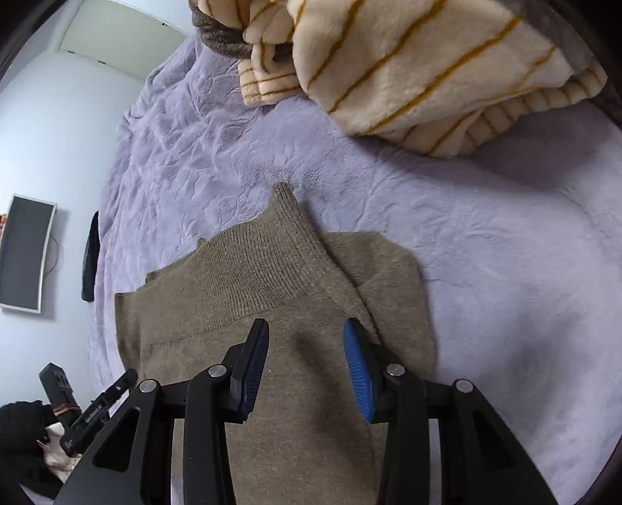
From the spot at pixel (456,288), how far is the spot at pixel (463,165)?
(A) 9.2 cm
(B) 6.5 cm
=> B
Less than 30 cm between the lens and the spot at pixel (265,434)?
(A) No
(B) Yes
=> B
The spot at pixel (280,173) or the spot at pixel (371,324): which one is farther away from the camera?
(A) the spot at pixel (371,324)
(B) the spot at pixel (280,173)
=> B
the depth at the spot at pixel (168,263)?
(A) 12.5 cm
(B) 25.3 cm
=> B
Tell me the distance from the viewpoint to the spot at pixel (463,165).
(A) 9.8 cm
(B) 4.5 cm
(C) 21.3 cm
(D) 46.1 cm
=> A
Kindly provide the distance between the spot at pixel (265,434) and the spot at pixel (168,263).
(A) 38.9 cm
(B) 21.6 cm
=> B
